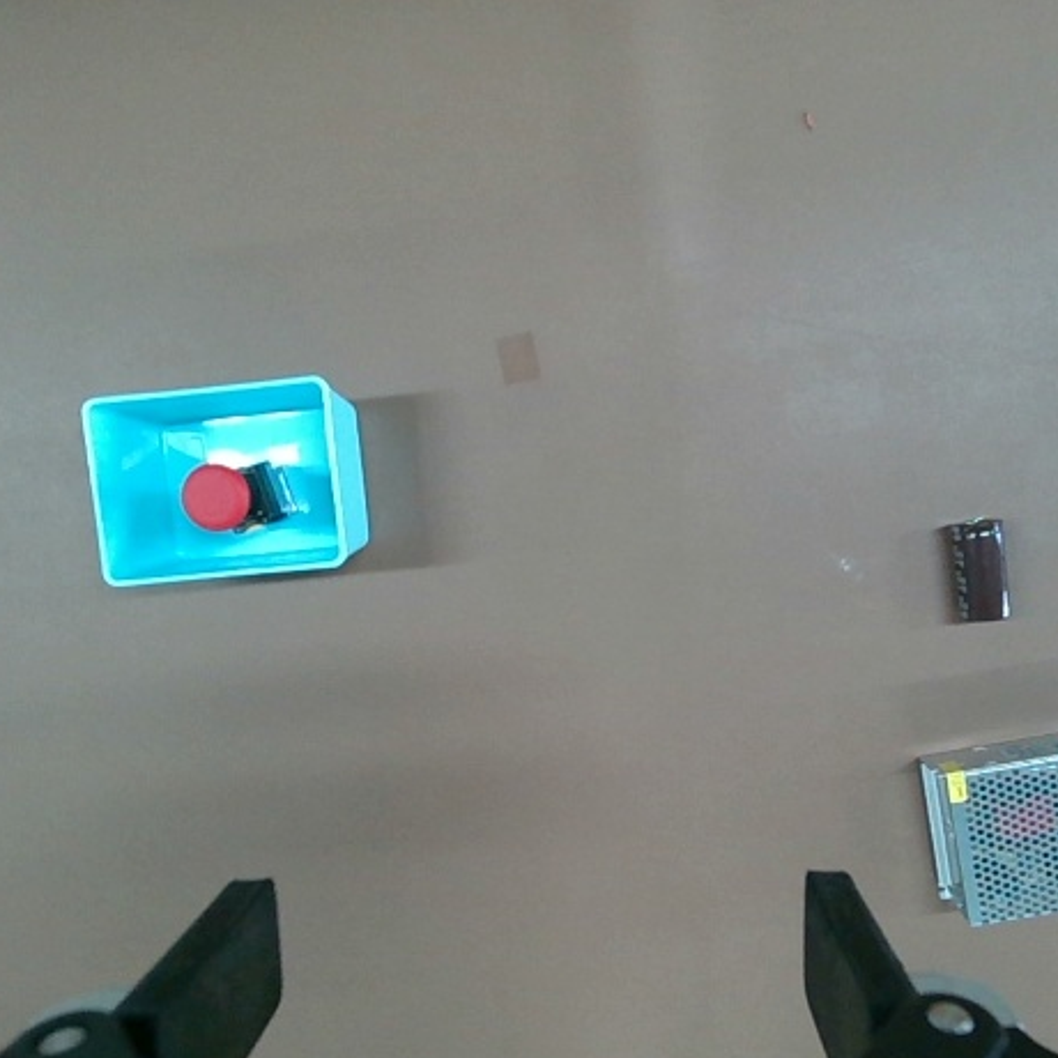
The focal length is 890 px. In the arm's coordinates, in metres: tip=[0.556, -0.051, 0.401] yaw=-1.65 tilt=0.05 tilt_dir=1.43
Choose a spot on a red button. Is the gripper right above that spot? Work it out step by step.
Red button: at (212, 495)
Spot straight below the gripper: (618, 601)
Offset right in the picture ≈ -0.225 m
Offset up in the picture ≈ 0.072 m
Picture right, in the arm's axes = (cos(yaw), sin(yaw)) = (cos(-1.65), sin(-1.65)) = (-0.079, -0.997)
Picture up, in the arm's axes = (-sin(yaw), cos(yaw)) = (0.997, -0.079)
Move = offset right · picture right + offset up · picture up = -0.225 · (-0.079, -0.997) + 0.072 · (0.997, -0.079) = (0.090, 0.219) m
Goal = tip + move = (0.556, -0.051) + (0.090, 0.219) = (0.646, 0.168) m
Distance to move = √(0.090² + 0.219²) = 0.237 m
Lined up (within 0.02 m)? 0.237 ≥ 0.02, so no
